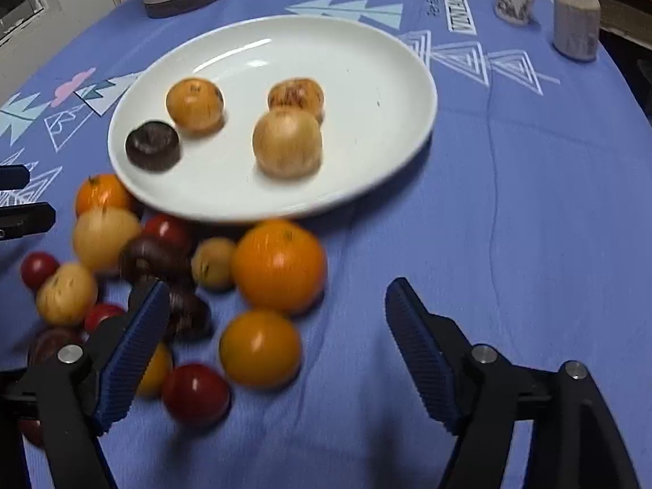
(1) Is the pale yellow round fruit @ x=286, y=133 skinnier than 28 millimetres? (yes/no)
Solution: No.
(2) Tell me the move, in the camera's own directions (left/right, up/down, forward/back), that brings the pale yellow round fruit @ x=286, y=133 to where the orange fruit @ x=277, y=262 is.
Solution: Left 6 millimetres / down 67 millimetres / back 51 millimetres.
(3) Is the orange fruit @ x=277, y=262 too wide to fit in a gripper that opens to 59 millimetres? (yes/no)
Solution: No.
